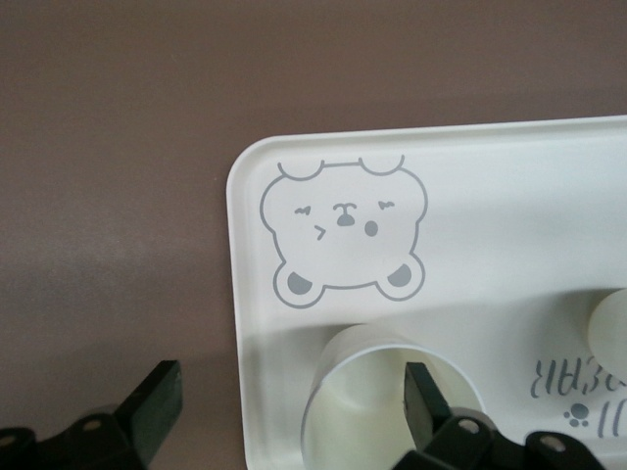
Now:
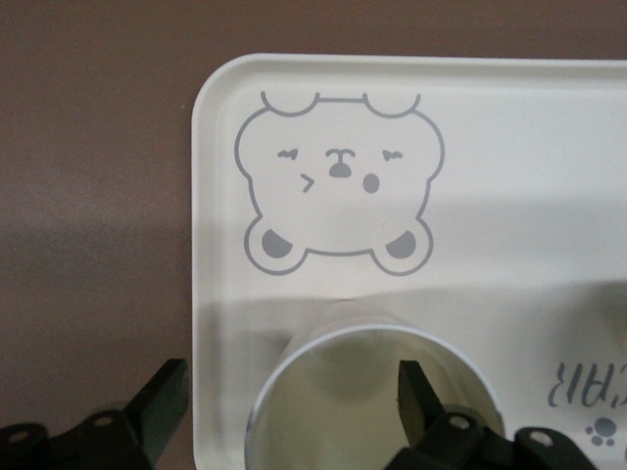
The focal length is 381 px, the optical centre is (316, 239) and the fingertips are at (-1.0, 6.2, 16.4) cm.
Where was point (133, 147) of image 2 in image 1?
[178, 212]
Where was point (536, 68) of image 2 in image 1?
[493, 129]
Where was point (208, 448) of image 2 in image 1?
[257, 457]
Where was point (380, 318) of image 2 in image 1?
[389, 339]
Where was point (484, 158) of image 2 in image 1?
[459, 200]
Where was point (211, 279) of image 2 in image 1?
[249, 317]
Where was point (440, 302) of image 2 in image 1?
[435, 319]
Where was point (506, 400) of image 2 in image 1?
[495, 398]
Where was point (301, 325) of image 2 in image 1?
[324, 348]
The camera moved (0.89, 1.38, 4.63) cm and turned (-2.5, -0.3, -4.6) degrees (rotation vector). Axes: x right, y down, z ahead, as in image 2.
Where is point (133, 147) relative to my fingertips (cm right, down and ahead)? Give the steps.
Match in image 1: (178, 212)
Lens distortion: small
With the camera's turn undone = (178, 212) rotated by (2.5, 0.3, 4.6) degrees = (183, 184)
Disparity in x = 183 - 133 = 50 px
Pixels from centre = 183 - 316 = -133 px
Depth = (focal length * move right - pixels from centre * move ahead) / disparity = (381 * 0.89 - (-133) * 4.63) / 50 = (339.09 - (-615.79)) / 50 = 954.88 / 50 = 19.1 cm
Right of the camera ≈ -9.3 cm
Down from the camera ≈ -4.7 cm
From the fingertips = (right, down, depth) - fingertips = (-9.3, -4.7, 19.1) - (-1.0, 6.2, 16.4) = (-8.3, -10.9, 2.7) cm
Between the fingers? no
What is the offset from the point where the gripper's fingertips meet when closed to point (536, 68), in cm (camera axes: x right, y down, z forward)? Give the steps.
Match in image 1: (493, 129)
Lens distortion: small
With the camera's turn undone = (493, 129) rotated by (2.5, 0.3, 4.6) degrees = (507, 125)
Disparity in y = 125 - 68 = 57 px
Pixels from centre = 125 - 239 = -114 px
Depth = (focal length * move down - pixels from centre * move ahead) / disparity = (381 * 1.38 - (-114) * 4.63) / 57 = (525.78 - (-527.82)) / 57 = 1053.6 / 57 = 18.5 cm
Right of the camera ≈ 10.8 cm
Down from the camera ≈ -8.4 cm
From the fingertips = (right, down, depth) - fingertips = (10.8, -8.4, 18.5) - (-1.0, 6.2, 16.4) = (11.8, -14.6, 2.1) cm
Between the fingers? no
